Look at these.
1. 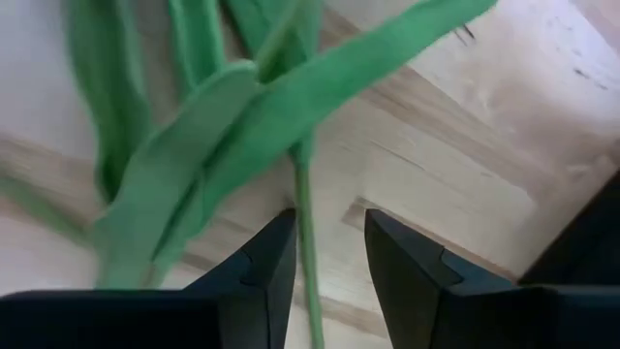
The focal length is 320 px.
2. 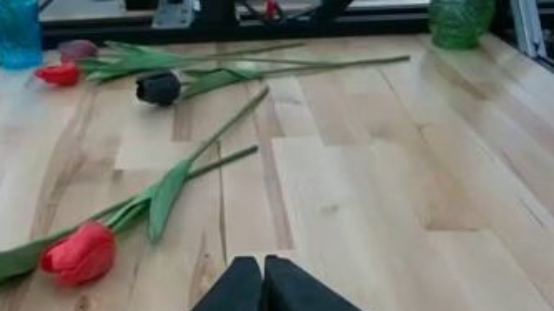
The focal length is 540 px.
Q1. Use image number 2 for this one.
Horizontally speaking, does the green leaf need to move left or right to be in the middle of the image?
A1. right

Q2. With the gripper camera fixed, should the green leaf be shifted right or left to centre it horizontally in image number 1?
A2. right

